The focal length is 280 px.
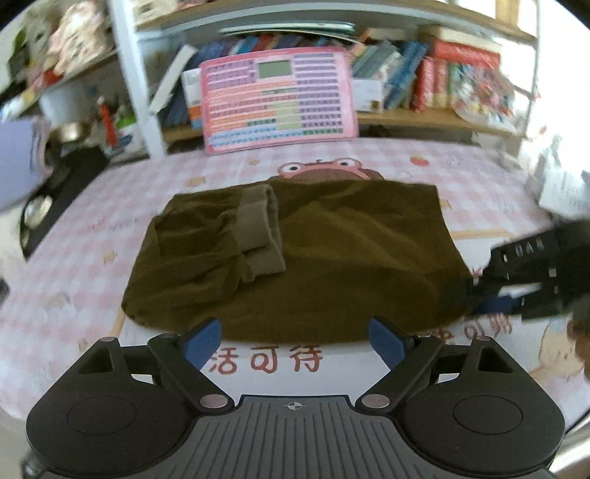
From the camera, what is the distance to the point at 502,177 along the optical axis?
40.9 cm

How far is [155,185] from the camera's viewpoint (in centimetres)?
46.0

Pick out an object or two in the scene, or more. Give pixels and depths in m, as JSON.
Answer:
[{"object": "cartoon frog", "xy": [321, 170], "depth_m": 0.432}, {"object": "olive garment", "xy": [332, 258], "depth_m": 0.266}, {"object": "shelf", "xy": [406, 118], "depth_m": 0.528}]

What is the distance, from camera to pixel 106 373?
0.202ft

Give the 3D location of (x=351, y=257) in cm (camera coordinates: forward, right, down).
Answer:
(26.9, 5.5, 0.4)

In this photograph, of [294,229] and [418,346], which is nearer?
[418,346]

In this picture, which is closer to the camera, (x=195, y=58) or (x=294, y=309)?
(x=294, y=309)

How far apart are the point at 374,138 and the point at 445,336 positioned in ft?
1.454

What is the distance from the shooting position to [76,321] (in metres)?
0.250

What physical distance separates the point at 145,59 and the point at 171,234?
1.800ft

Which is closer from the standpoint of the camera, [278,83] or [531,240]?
[531,240]

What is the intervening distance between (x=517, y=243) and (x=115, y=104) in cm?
98.0

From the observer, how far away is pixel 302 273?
26.0 centimetres

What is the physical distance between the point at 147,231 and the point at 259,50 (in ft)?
1.559

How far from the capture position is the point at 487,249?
0.932ft

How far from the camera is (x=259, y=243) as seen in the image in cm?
24.8

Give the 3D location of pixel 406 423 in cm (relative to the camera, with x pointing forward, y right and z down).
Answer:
(4.9, 2.5, 3.8)

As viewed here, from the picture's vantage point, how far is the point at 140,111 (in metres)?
0.479
